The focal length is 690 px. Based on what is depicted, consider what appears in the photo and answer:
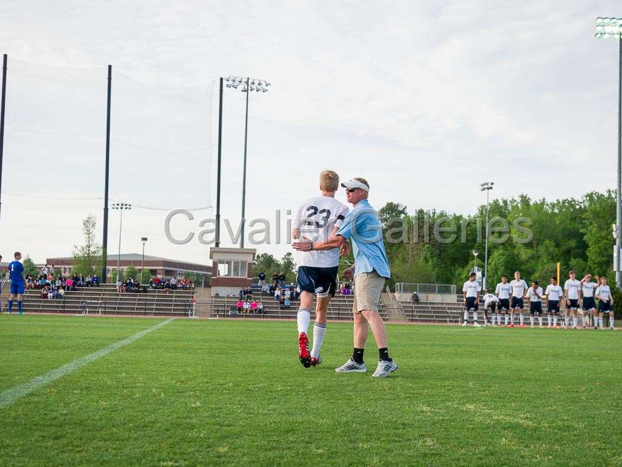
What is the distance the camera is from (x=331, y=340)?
12436 millimetres

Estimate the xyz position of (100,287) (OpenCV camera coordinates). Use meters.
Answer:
(-12.81, 3.29, 43.04)

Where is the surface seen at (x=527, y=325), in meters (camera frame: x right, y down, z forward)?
(9.73, 4.14, 30.80)

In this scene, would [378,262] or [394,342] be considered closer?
[378,262]

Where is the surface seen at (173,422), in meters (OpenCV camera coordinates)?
(-0.77, 1.05, 3.94)

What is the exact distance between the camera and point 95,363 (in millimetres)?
6868

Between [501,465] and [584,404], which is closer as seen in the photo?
[501,465]

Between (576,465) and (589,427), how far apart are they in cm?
94

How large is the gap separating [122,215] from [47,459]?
53.5 meters

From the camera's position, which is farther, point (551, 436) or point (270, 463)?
point (551, 436)

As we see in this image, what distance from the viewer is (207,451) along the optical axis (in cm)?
333

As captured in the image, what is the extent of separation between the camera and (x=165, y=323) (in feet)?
67.1

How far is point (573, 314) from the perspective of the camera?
80.8ft

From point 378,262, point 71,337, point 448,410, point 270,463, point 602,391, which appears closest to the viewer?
point 270,463

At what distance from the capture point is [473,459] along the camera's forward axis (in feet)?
10.7

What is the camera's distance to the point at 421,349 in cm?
1047

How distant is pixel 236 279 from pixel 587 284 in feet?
83.2

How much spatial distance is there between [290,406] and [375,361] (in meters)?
3.46

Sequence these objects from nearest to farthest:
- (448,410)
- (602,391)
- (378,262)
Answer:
(448,410)
(602,391)
(378,262)

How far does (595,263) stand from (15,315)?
69739mm

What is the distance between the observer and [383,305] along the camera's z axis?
138 ft

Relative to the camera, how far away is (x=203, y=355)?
27.1ft

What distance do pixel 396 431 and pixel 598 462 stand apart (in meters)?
1.07
